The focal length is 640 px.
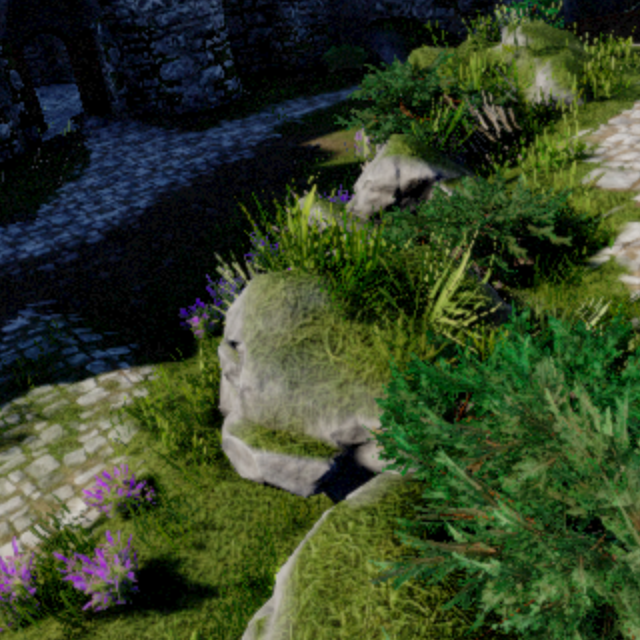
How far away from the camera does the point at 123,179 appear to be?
1684 centimetres

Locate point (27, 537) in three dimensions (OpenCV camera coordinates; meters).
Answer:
(-3.09, 2.30, 6.37)

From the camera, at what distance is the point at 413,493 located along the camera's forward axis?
12.6 feet

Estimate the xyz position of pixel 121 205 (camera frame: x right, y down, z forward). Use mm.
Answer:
(-4684, -2580, 15243)

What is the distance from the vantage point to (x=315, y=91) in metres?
23.7

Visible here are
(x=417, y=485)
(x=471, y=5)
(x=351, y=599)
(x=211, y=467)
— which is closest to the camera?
(x=351, y=599)

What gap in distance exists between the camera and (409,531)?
3.35m

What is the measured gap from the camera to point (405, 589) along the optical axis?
121 inches

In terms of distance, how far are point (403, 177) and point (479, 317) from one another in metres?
3.41

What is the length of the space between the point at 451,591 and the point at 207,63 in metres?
22.3

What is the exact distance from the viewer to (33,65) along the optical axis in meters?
27.4

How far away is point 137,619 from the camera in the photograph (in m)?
4.93

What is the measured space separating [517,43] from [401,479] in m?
11.2

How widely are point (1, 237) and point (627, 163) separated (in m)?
12.3

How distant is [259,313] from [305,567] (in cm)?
246

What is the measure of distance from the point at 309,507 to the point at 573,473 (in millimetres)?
3488

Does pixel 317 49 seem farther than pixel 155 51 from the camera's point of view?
Yes

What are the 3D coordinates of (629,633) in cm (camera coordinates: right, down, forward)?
(104, 106, 207)

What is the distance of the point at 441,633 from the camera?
2.82 meters

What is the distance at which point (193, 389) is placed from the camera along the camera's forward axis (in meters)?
7.33

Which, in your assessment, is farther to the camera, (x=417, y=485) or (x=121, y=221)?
(x=121, y=221)

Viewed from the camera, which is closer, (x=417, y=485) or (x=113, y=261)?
(x=417, y=485)

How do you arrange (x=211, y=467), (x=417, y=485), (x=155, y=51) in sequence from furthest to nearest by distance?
(x=155, y=51), (x=211, y=467), (x=417, y=485)
